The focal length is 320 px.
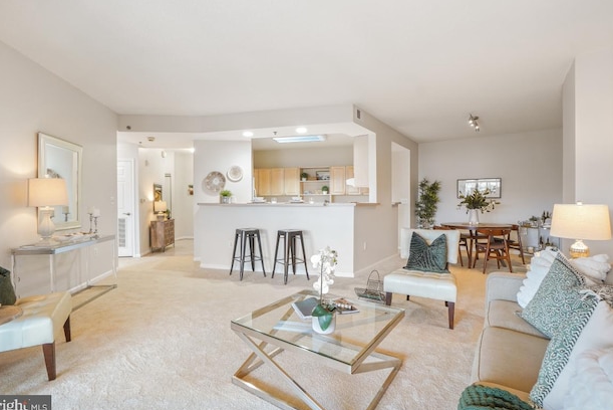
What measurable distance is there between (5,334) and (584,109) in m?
4.88

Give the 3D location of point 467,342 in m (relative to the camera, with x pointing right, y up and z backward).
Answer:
(1.25, -1.07, -2.49)

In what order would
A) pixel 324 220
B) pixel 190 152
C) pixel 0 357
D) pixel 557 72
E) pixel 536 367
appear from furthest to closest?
pixel 190 152, pixel 324 220, pixel 557 72, pixel 0 357, pixel 536 367

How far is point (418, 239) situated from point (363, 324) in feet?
5.75

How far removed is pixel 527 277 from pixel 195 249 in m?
5.18

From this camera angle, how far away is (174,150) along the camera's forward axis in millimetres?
7516

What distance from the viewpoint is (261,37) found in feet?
8.82

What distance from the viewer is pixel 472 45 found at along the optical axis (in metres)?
2.85

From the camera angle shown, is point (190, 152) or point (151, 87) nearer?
point (151, 87)

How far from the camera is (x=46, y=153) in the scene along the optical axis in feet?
11.1

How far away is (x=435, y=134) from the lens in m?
6.60

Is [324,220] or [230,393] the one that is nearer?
[230,393]

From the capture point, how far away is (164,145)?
619cm

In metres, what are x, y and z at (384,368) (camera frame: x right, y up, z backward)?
(0.48, -1.00, -1.96)

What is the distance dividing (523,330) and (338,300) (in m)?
1.08

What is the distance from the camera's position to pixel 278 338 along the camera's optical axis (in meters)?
1.72

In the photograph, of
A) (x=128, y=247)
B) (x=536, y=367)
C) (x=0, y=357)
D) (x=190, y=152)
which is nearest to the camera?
(x=536, y=367)

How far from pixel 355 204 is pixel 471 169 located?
400cm

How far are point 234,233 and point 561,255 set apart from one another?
4.11 meters

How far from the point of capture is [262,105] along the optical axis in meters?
4.61

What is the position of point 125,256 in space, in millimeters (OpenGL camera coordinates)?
(-3518, -1004, -6121)

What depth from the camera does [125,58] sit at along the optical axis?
3.08m
